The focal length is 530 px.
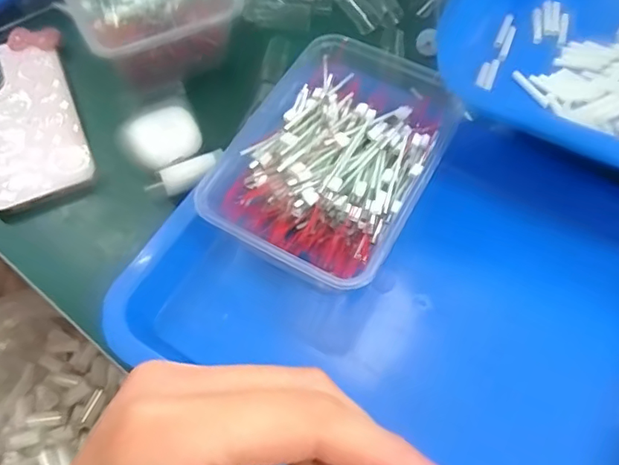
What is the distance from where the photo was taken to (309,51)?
0.366m

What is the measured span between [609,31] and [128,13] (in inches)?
13.40

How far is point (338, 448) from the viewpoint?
0.133 m

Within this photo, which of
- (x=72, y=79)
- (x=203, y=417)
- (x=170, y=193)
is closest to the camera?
(x=203, y=417)

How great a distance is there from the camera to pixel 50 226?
0.381 metres

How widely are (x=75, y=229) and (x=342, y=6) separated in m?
0.290

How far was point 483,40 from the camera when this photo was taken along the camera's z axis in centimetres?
34.6

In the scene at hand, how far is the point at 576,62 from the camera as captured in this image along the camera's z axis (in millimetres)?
343

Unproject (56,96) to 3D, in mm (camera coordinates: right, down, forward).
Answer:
(-202, -108, 420)

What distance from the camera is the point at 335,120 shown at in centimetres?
34.7

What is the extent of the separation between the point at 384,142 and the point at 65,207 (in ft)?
0.769

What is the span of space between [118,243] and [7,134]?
0.126 meters

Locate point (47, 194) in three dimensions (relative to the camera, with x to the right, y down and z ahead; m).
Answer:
(-0.189, -0.027, 0.380)

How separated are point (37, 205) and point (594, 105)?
38.2cm

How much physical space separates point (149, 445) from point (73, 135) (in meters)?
0.336

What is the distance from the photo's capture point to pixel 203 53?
449 mm

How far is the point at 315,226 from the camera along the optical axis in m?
0.341

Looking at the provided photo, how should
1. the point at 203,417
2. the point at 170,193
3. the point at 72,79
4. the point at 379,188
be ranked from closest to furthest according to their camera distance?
the point at 203,417 → the point at 379,188 → the point at 170,193 → the point at 72,79

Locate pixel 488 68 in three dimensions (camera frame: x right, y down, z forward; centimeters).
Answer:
(11.4, -10.4, 33.5)

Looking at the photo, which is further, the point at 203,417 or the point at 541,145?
the point at 541,145

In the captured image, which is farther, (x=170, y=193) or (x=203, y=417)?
(x=170, y=193)

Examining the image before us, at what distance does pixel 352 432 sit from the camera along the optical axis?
13.4 centimetres
